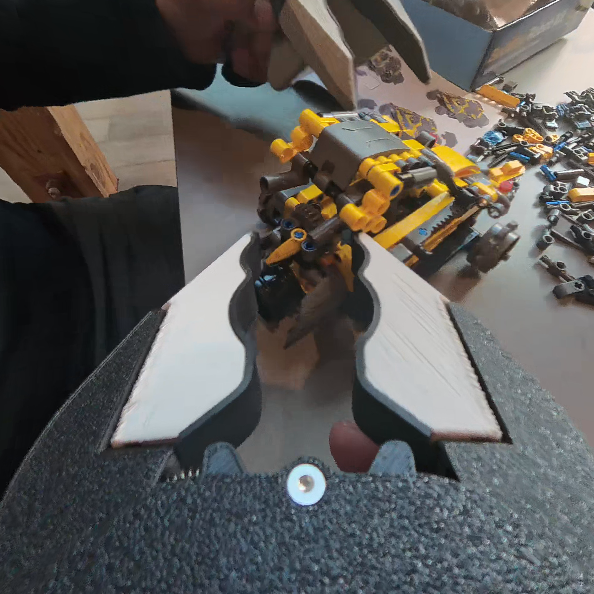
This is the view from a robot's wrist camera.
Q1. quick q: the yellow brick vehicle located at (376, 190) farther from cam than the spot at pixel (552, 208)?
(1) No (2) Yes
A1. 1

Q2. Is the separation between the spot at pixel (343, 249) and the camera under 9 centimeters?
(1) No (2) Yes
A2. 1

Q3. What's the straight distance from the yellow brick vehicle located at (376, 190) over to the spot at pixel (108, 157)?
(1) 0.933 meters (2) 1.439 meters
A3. 2

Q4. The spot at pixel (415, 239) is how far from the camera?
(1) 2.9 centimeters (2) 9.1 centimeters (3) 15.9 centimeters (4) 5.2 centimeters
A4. 3

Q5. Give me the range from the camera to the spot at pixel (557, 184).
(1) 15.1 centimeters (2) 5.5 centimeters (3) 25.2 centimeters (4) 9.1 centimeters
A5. 3

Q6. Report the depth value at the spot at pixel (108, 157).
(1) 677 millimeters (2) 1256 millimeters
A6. 2

